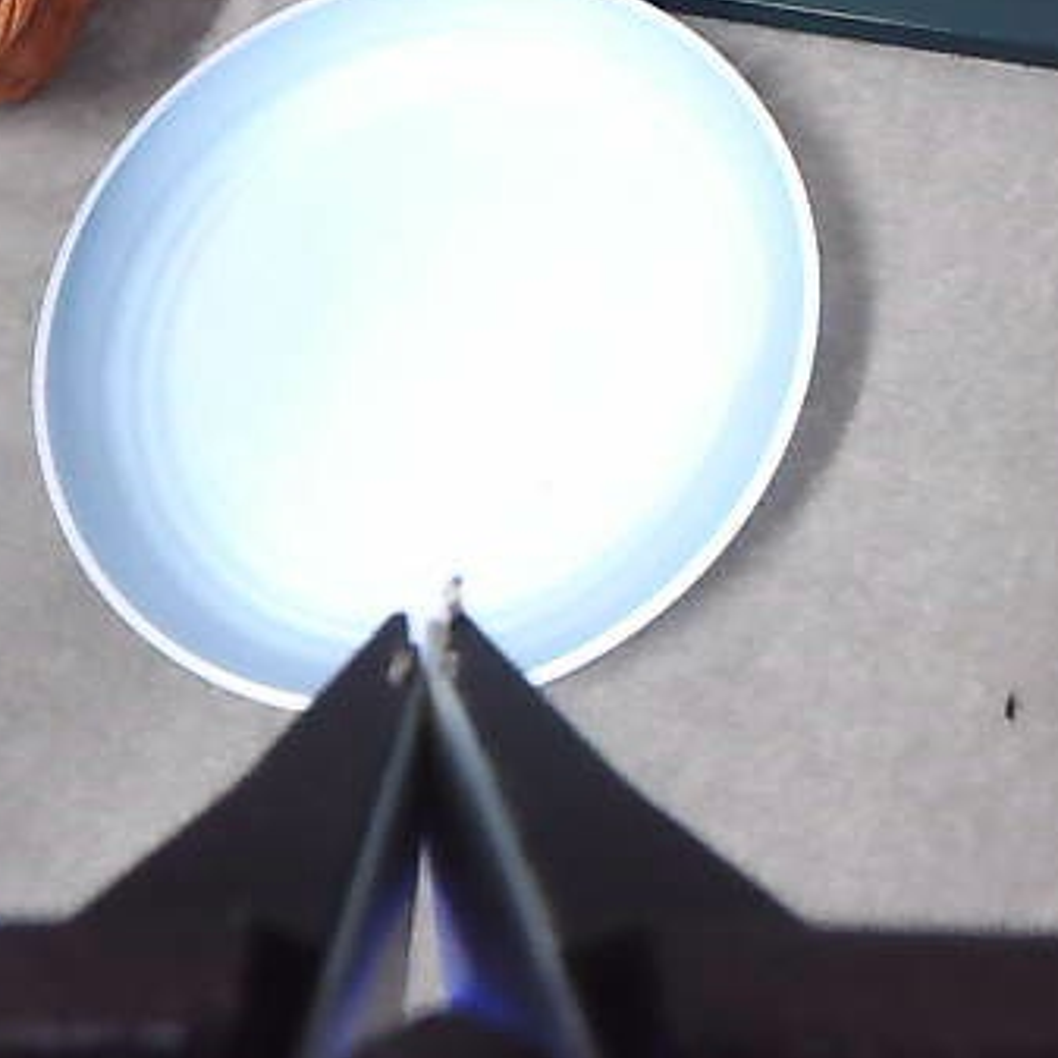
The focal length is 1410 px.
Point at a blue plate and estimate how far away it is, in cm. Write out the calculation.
Position in the image: (431, 324)
Edge pixels: (31, 374), (821, 289)
Span in the image = √((821 − 31)² + (374 − 289)²) = 795 px
Physical span ≈ 19.7 cm
Distance from the camera = focal length × physical span / span in the image = 1410 × 19.7 / 795 = 34.9 cm
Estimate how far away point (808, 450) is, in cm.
32.9
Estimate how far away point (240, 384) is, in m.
0.379
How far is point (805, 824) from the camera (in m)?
0.300
